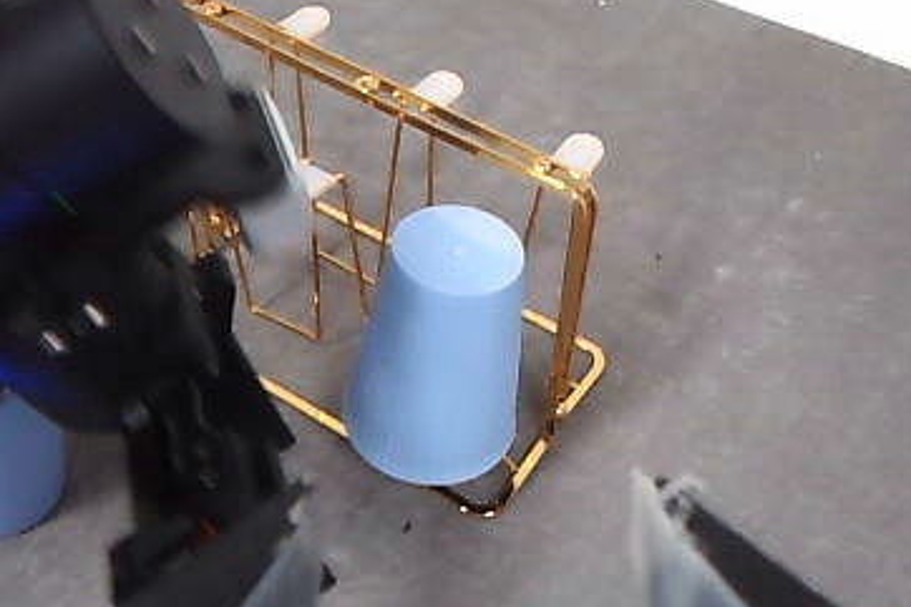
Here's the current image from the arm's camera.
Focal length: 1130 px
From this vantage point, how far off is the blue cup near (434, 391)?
476 mm.
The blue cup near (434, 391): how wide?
66 mm.
